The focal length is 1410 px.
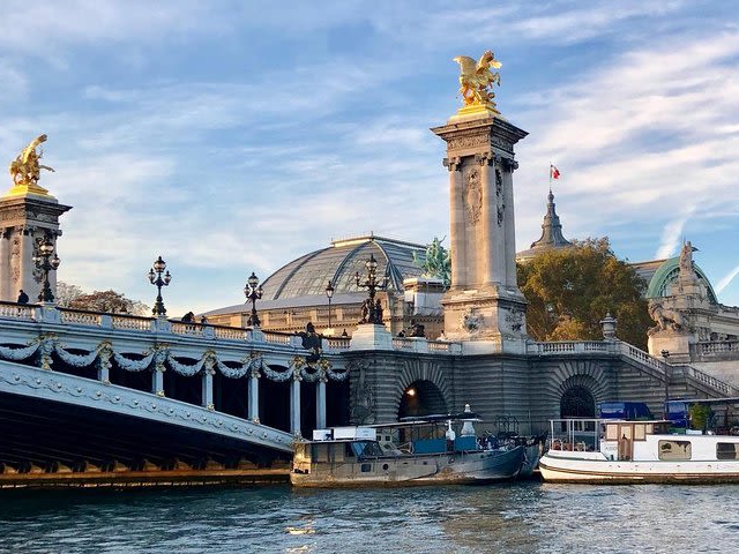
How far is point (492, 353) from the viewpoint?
74757 millimetres

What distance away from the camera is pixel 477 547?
3863 centimetres

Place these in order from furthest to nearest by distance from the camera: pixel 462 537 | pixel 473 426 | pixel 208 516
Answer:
pixel 473 426, pixel 208 516, pixel 462 537

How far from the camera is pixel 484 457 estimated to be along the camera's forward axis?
60.8 m

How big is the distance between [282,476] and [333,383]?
6.43 metres

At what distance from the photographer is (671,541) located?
3893cm

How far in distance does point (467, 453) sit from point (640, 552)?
78.8 feet

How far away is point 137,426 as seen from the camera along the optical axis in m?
59.7

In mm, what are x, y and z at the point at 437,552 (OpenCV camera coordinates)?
(1817, 7409, 38048)

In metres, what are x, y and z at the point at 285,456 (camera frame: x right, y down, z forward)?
(-3.94, 8.45, 66.60)

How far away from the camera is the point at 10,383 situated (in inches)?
2083

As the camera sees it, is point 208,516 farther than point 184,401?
No

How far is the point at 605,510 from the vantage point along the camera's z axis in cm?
4715

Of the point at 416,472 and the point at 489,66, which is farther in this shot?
the point at 489,66

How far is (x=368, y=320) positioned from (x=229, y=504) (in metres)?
20.1

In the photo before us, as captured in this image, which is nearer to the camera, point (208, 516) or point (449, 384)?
point (208, 516)

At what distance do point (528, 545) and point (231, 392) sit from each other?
31.1 meters

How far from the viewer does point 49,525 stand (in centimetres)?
4766

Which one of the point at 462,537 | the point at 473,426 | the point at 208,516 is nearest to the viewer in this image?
the point at 462,537

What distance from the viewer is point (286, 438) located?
6591 centimetres

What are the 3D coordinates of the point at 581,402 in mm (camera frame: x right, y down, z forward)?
(11906, 7040, 79396)

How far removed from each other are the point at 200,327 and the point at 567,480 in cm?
1771

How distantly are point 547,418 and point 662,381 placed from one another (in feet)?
21.0
